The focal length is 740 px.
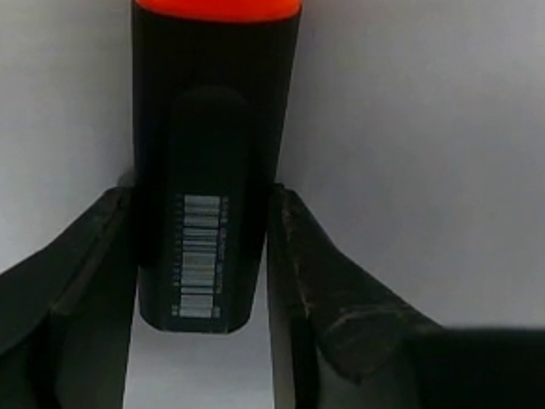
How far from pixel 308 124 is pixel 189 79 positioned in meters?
0.031

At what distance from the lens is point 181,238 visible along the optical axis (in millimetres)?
139

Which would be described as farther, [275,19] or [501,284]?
[501,284]

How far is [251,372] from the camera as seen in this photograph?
0.599 feet

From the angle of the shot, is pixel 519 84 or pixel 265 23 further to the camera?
pixel 519 84

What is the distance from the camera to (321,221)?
156 mm

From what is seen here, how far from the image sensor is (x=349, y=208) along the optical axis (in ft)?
0.505

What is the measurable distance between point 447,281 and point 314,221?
5.7 centimetres

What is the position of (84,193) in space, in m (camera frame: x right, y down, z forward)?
(-0.039, -0.002, 0.150)

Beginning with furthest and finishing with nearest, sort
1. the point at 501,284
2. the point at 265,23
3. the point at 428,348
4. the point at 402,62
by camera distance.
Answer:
the point at 501,284 > the point at 402,62 > the point at 265,23 > the point at 428,348

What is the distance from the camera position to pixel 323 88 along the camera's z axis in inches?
5.41

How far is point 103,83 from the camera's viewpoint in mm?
135

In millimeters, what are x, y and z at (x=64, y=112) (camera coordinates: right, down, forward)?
(-40, -18, 139)

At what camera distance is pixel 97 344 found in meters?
0.095

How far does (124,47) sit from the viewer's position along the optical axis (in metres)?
0.131

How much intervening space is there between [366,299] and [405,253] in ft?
0.239

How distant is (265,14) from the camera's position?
11.3cm

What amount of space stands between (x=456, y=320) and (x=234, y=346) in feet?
0.169

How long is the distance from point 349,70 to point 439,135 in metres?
0.023

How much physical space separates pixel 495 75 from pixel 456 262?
45mm

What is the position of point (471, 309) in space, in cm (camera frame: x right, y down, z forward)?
(4.5, 2.3, 17.1)

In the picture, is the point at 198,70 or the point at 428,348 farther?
the point at 198,70

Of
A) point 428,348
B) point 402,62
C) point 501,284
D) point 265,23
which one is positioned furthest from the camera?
point 501,284
